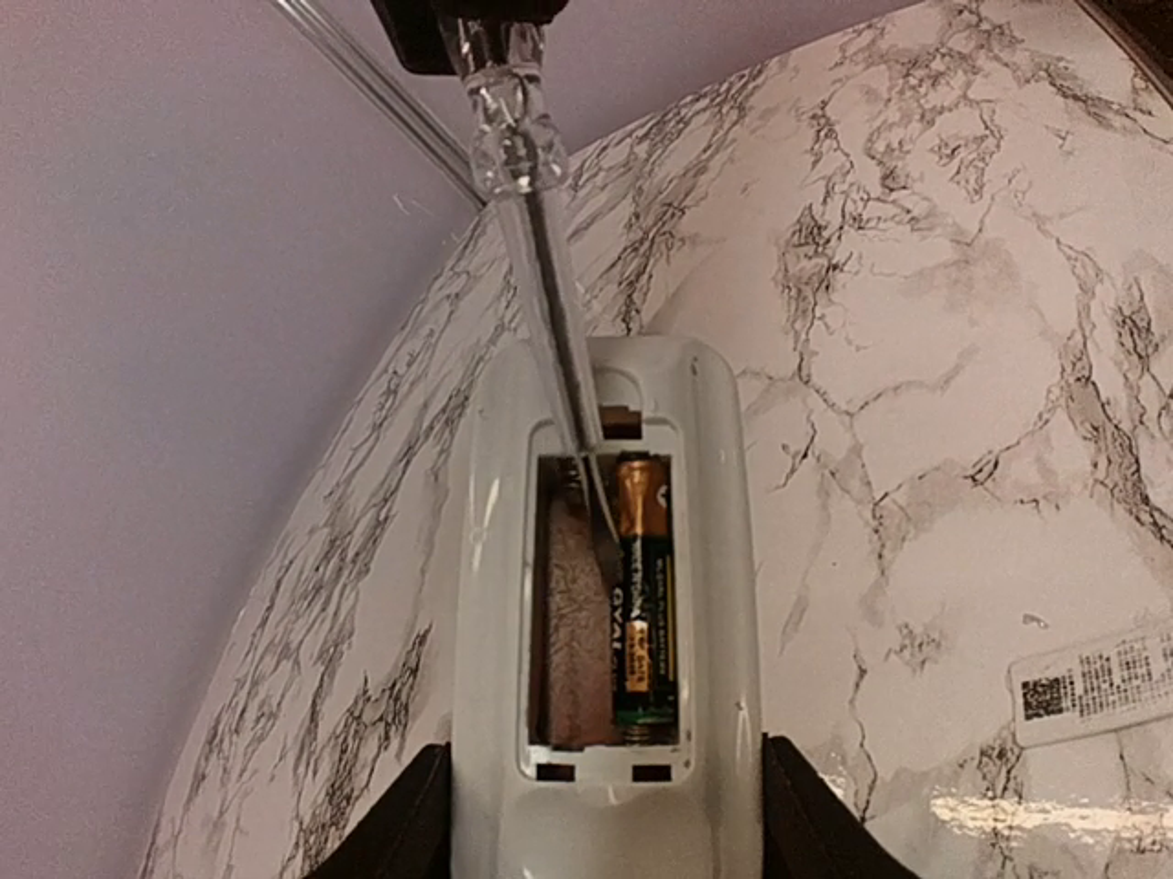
**Question:** What's the overall length of the battery at (x=642, y=599)?
**Answer:** 4.5 centimeters

